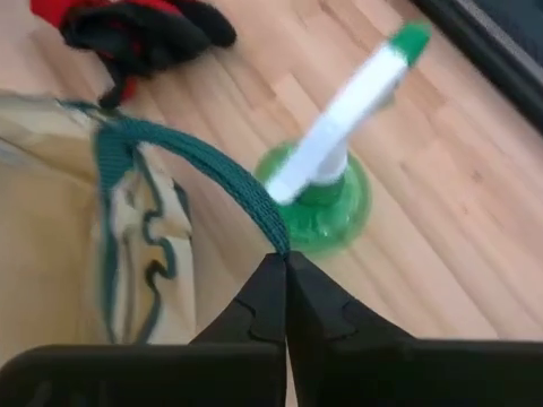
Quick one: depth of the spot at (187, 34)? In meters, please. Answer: Somewhere near 0.279m.
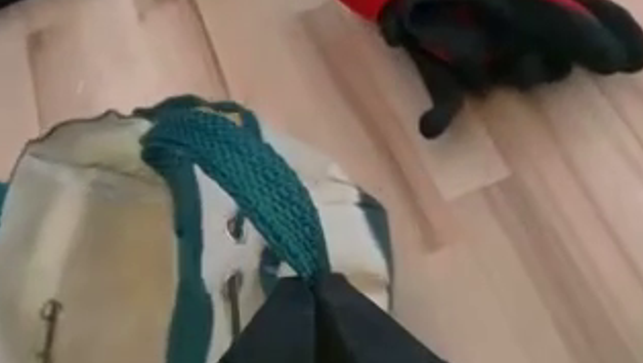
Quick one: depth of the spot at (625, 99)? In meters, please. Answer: Somewhere near 0.411m.
